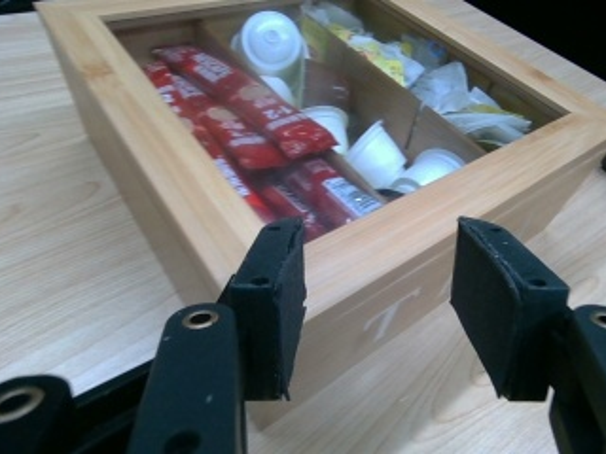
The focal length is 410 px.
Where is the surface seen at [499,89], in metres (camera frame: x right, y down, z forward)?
(0.119, -0.083, 0.239)

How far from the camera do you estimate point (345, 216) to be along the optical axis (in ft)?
0.561

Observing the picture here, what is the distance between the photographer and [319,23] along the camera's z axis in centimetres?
27.7

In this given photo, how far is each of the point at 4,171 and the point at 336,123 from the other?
0.203 m

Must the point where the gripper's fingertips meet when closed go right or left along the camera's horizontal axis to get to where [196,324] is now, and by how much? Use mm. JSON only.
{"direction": "left", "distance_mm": 38}

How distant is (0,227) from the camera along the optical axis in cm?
23.9

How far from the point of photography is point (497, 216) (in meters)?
0.171

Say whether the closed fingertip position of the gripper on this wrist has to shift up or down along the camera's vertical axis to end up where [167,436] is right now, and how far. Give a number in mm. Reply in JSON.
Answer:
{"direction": "down", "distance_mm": 17}

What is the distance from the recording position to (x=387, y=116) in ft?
0.817

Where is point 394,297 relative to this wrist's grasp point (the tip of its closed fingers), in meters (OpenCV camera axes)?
(0.016, 0.021, 0.049)

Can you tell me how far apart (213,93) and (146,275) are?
0.103 m

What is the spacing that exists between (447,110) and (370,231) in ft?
0.433

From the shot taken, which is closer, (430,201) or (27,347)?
(430,201)

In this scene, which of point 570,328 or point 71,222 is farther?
point 71,222

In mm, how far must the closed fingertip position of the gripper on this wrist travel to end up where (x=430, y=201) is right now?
57

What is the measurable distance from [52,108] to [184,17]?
0.417ft

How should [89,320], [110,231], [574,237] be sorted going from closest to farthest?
1. [89,320]
2. [110,231]
3. [574,237]

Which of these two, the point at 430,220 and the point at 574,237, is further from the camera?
the point at 574,237

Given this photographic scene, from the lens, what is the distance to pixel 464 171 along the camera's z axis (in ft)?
0.558

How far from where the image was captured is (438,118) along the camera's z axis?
22.0 cm

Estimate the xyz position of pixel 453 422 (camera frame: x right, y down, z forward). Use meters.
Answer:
(0.072, 0.093, 0.189)

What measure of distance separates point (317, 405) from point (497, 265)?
0.140m

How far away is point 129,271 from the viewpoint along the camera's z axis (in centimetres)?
22.8

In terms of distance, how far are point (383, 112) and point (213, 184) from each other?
140 millimetres

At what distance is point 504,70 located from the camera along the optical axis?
0.233 metres

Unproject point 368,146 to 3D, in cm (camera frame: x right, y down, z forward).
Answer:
(3.7, -4.5, 22.9)

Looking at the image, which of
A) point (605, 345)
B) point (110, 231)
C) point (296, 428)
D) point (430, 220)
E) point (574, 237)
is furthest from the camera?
point (574, 237)
